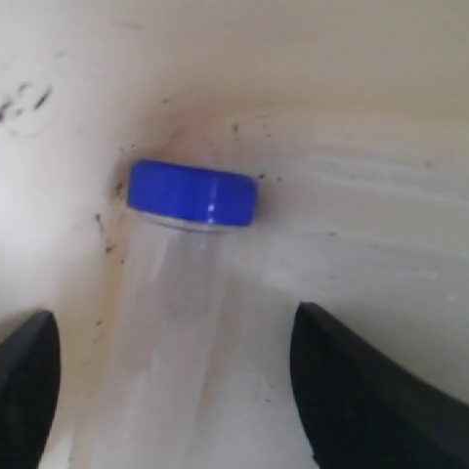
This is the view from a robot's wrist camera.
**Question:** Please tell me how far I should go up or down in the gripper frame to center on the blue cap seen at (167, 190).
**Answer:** 0.041 m up

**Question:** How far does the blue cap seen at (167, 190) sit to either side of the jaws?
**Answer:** 0.001 m to the left

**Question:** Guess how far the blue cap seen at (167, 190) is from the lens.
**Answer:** roughly 0.103 m

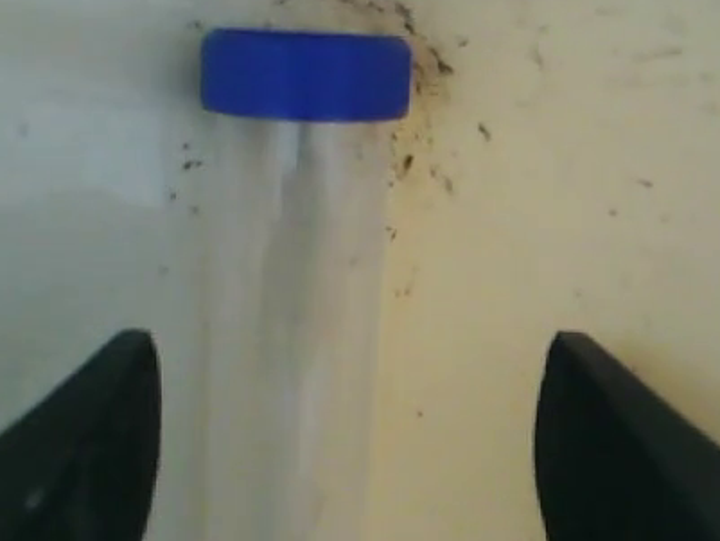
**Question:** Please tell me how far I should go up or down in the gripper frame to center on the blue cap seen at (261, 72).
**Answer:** 0.042 m up

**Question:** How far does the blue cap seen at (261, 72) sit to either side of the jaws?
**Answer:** 0.013 m to the left

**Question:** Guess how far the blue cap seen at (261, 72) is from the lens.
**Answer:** roughly 0.118 m

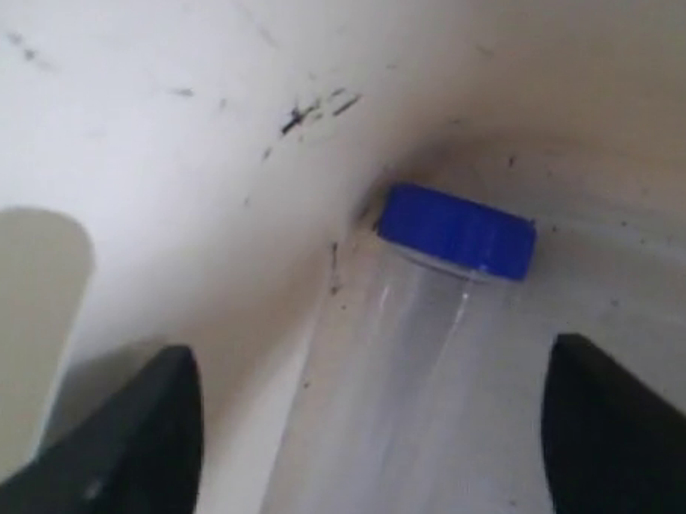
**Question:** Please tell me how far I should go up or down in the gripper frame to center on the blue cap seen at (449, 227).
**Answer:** 0.012 m up

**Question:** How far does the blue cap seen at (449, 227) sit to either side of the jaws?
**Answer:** 0.017 m to the right

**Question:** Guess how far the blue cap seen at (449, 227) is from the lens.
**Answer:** roughly 0.152 m

